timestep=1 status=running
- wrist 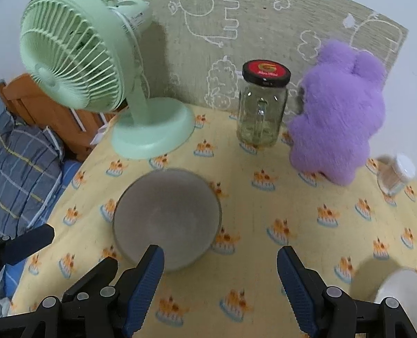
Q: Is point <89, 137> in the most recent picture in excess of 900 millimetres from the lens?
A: Nope.
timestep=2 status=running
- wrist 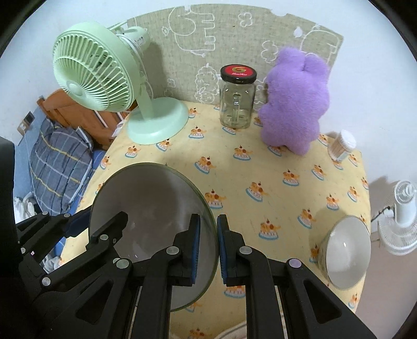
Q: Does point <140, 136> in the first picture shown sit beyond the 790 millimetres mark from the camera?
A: Nope.
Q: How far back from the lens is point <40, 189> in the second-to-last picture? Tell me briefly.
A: Roughly 647 millimetres from the viewpoint.
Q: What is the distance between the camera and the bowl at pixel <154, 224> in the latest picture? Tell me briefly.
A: About 151 millimetres from the camera.
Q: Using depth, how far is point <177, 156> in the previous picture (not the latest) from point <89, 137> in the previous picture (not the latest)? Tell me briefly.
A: Just about 529 millimetres.
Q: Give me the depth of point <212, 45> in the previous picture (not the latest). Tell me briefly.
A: Close to 340 millimetres.
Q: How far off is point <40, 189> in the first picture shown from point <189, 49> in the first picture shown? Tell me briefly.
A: Best guess: 745 millimetres.
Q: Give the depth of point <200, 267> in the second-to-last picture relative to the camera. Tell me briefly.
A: About 252 millimetres from the camera.
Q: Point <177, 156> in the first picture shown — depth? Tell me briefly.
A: Looks like 367 millimetres.
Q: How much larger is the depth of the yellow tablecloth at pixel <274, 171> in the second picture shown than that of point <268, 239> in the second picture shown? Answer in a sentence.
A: It's 57 millimetres deeper.
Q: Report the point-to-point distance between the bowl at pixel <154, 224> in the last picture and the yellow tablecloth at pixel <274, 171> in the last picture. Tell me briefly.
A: Approximately 253 millimetres.
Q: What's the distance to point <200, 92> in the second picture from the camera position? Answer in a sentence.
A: Point <200, 92> in the second picture sits about 398 millimetres away.
